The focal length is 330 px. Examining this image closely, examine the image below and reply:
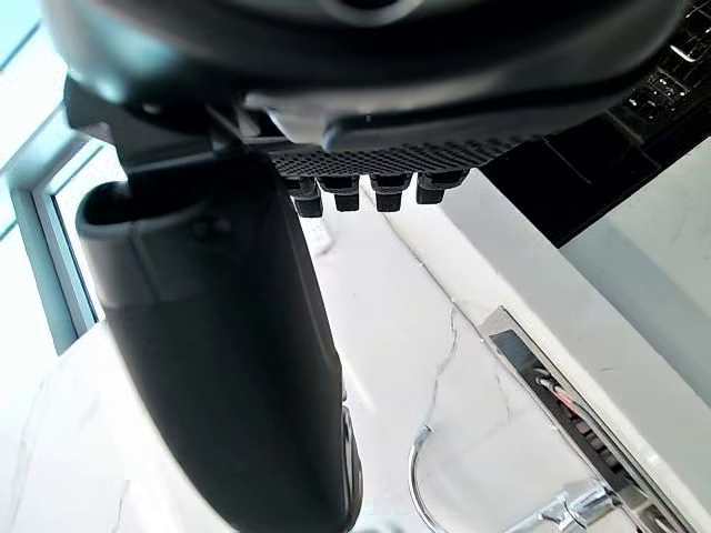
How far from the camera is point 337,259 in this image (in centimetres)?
85.7

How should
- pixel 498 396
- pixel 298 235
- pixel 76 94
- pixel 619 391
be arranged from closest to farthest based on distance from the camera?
pixel 76 94
pixel 298 235
pixel 619 391
pixel 498 396

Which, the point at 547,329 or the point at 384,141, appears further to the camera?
the point at 547,329

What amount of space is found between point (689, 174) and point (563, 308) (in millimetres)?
137

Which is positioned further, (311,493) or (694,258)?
(694,258)

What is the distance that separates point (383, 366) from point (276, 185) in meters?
0.741

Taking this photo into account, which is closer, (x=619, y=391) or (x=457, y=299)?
(x=619, y=391)

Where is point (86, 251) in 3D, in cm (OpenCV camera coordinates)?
(-4.0, -0.3, 4.9)

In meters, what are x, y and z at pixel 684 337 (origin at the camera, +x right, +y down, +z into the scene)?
(0.195, 0.040, 0.203)

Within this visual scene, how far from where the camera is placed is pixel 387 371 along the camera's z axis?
0.755m

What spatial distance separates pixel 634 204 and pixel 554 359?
0.393 ft

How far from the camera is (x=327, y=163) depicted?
8.4 cm

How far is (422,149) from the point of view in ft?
0.239

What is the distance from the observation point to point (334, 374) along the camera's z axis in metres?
0.074

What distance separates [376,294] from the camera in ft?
2.645

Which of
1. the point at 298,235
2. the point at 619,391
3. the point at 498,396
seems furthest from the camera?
the point at 498,396

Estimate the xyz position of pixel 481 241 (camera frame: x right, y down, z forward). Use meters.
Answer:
(0.080, -0.019, 0.224)

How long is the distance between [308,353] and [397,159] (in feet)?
0.162

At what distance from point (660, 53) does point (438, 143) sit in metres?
0.038

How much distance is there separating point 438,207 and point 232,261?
203 millimetres

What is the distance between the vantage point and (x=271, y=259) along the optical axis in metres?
0.057

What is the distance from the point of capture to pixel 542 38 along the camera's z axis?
0.144ft

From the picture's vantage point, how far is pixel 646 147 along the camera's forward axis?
0.803ft
